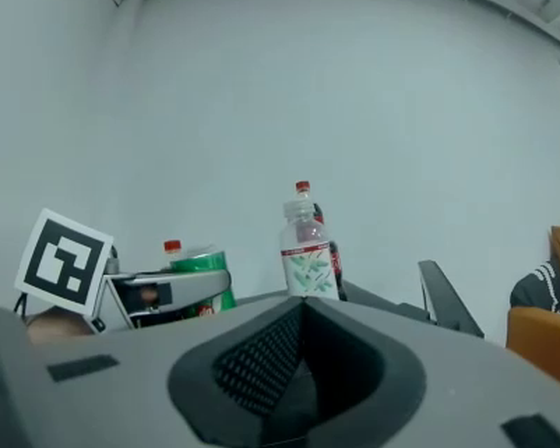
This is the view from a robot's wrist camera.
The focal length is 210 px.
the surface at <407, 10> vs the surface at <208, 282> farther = the surface at <407, 10>
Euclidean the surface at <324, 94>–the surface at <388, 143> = 344 mm
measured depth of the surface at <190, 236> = 772 mm
